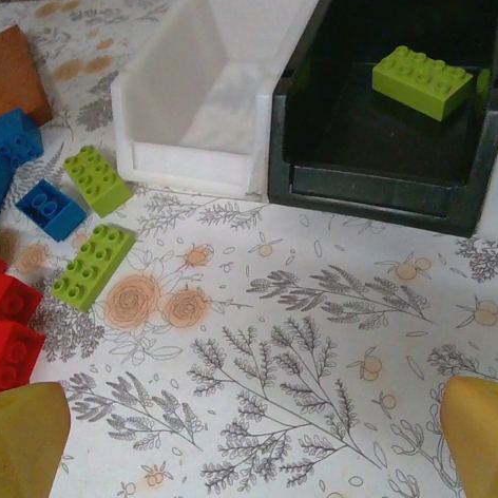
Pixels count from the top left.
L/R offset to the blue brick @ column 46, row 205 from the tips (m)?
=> left: 0.159 m
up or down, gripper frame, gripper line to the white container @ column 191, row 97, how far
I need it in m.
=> up: 0.037 m
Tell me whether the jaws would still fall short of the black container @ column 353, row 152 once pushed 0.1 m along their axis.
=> yep
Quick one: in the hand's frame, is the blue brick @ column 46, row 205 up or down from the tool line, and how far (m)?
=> down: 0.037 m
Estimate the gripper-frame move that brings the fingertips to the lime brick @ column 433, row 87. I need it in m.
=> right: 0.129 m, up: 0.050 m and forward: 0.236 m
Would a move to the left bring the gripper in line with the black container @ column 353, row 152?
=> nope
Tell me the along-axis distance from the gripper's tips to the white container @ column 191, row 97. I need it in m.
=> 0.305 m
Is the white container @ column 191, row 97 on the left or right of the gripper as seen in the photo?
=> left
